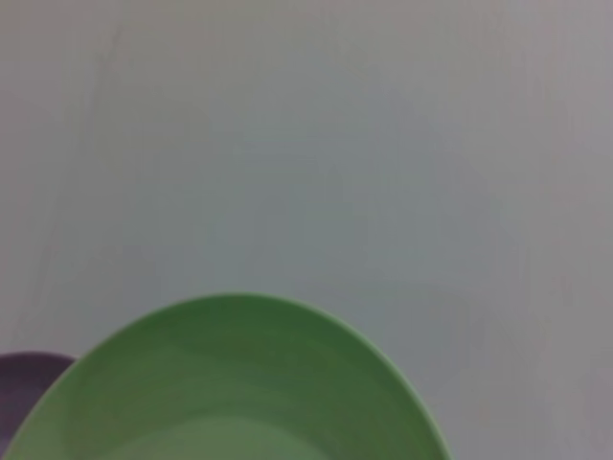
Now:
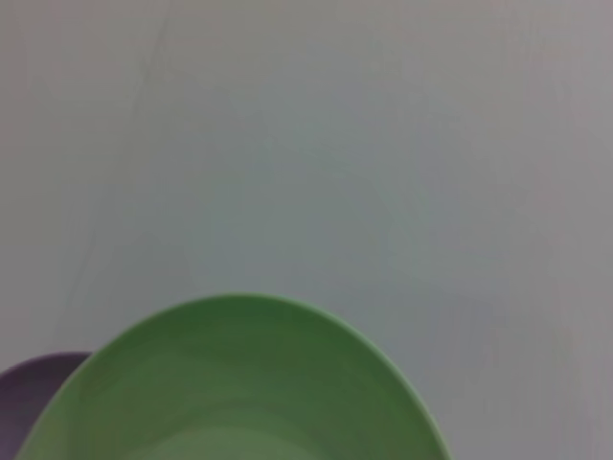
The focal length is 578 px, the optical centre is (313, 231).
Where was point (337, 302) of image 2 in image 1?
[297, 297]
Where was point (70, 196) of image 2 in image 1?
[23, 195]
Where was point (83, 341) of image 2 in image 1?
[38, 342]
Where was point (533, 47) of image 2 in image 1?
[486, 43]
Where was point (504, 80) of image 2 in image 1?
[457, 76]
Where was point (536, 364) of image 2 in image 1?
[490, 353]
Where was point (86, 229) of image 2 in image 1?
[40, 228]
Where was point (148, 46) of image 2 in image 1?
[103, 41]
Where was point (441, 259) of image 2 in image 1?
[398, 252]
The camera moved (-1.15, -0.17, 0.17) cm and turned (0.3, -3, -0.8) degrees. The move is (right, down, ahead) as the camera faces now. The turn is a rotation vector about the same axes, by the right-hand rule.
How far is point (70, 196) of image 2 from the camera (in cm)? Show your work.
Same point in image 1: (23, 195)
Lens distortion: small
Corrected for the turn = (23, 195) rotated by (-0.3, 3, 0.8) degrees = (61, 195)
Shift in x = 61 - 70 = -9 px, too small to triangulate
Depth by eye: about 67.2 cm
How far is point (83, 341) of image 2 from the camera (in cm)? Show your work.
Same point in image 1: (38, 342)
Lens distortion: small
Corrected for the turn = (38, 342) rotated by (-0.3, 3, 0.8) degrees = (73, 339)
Shift in x = 73 - 83 = -10 px
Pixels from centre = 73 - 313 = -240 px
Depth = (focal length * move right - pixels from centre * move ahead) / shift = (578 * (-1.15) - (-240) * 0.17) / (-10) = (-664.7 - (-40.8)) / (-10) = -623.9 / (-10) = 62.4 cm
